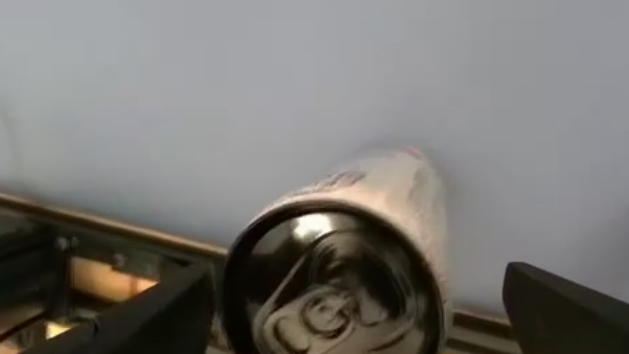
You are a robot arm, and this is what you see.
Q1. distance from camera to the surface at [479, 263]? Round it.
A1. 21 cm

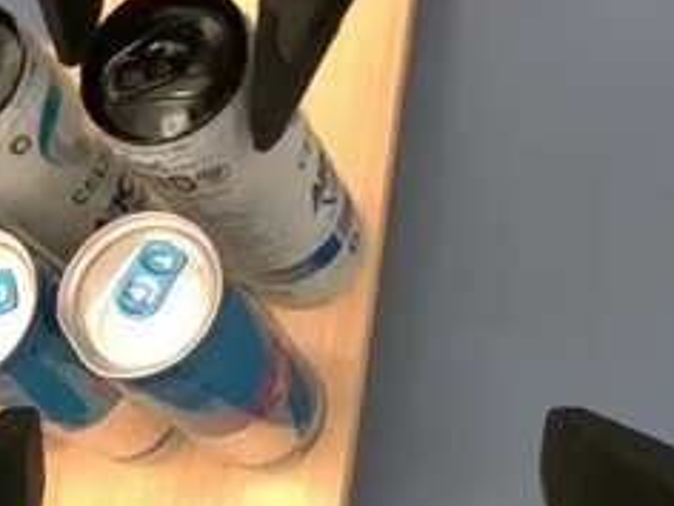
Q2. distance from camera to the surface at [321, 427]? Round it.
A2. 36 cm

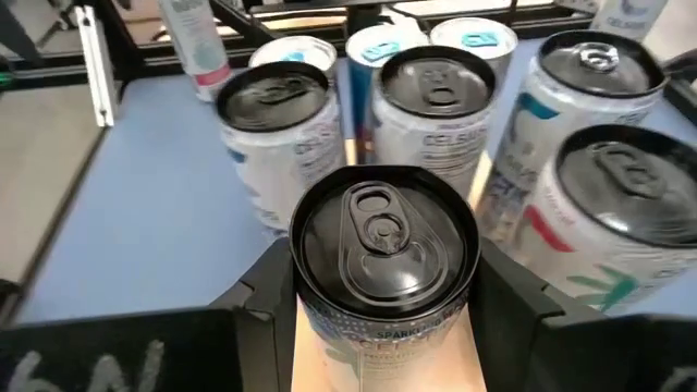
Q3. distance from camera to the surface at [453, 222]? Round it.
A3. 11 cm

